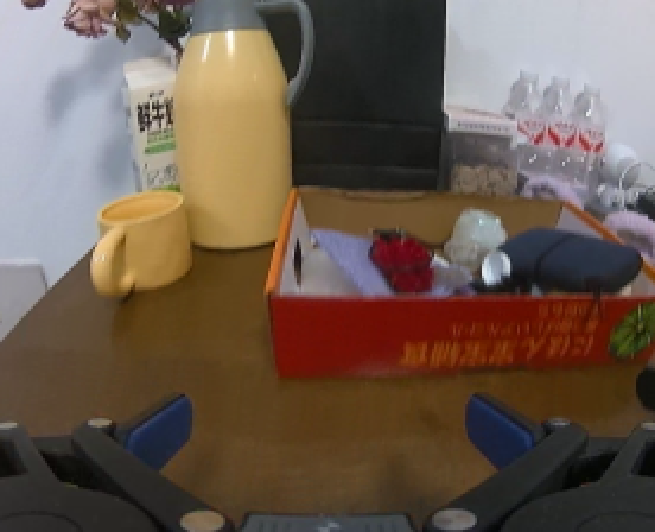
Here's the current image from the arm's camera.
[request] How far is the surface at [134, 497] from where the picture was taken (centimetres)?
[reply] The surface at [134, 497] sits about 6.2 cm away.
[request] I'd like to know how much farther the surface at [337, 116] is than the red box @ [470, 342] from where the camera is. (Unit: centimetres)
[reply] I'd say 30.1 cm.
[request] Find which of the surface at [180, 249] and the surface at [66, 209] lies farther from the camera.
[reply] Looks like the surface at [66, 209].
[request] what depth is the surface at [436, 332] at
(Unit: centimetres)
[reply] Approximately 27.7 cm.
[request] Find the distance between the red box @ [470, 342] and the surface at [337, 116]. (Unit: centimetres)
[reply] I'd say 40.9 cm.
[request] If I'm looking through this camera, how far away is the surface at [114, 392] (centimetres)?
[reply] Around 28.1 cm.
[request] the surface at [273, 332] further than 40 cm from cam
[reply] No
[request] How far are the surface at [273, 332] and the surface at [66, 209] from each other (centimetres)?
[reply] The distance is about 72.7 cm.
